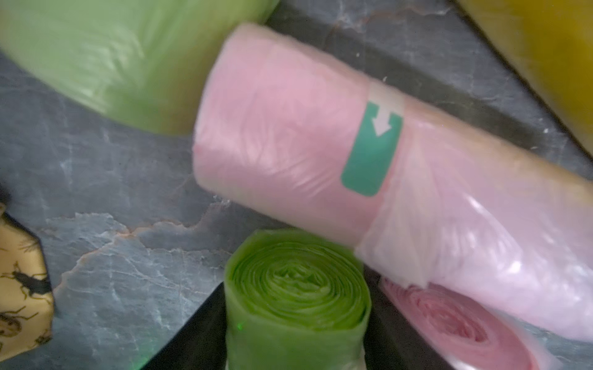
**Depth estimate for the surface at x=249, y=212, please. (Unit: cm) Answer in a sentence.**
The surface at x=249, y=212 sits 10.2 centimeters from the camera.

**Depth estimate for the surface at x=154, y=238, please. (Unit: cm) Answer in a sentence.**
The surface at x=154, y=238 sits 10.7 centimeters from the camera.

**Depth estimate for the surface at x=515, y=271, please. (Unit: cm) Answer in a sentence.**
The surface at x=515, y=271 sits 5.6 centimeters from the camera.

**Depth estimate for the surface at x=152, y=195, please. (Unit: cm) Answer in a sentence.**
The surface at x=152, y=195 sits 10.1 centimeters from the camera.

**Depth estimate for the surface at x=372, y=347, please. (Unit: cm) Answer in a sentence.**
The surface at x=372, y=347 sits 7.3 centimeters from the camera.

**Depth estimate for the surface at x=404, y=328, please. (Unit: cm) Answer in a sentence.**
The surface at x=404, y=328 sits 6.3 centimeters from the camera.

